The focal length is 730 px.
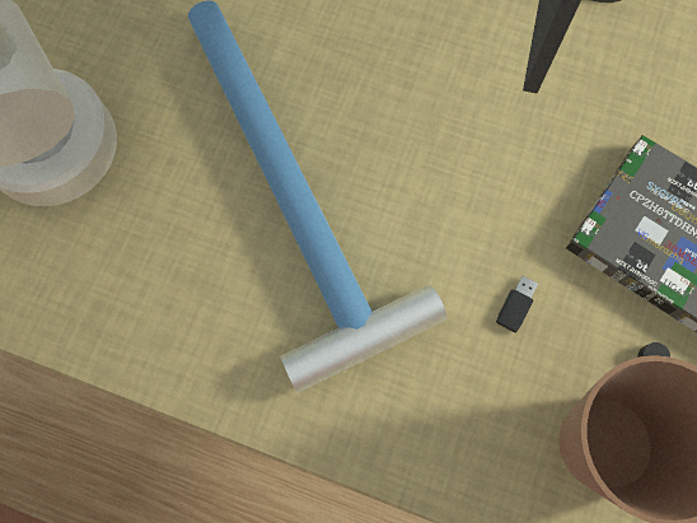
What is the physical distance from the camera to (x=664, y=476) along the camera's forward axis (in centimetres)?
44.3

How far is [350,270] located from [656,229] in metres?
0.210

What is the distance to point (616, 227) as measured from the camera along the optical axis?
496mm

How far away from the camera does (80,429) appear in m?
1.115

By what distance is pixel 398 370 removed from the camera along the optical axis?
493 millimetres

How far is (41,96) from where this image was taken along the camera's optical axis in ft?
1.387

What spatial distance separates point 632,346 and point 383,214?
192 mm

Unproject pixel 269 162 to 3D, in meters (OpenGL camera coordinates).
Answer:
(-0.055, 0.069, -0.509)

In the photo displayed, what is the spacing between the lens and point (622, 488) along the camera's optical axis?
464 millimetres

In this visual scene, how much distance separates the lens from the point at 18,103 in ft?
1.371

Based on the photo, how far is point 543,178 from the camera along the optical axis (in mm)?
528

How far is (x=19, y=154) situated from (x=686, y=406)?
0.431 m

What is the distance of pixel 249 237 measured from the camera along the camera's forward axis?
0.519 m

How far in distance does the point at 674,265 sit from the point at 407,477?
22.7cm

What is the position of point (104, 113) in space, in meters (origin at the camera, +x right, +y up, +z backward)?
(-0.172, 0.104, -0.516)

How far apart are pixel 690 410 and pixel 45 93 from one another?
416 mm

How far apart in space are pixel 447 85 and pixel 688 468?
307mm

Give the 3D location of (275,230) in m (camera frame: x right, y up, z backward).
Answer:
(-0.052, 0.022, -0.520)
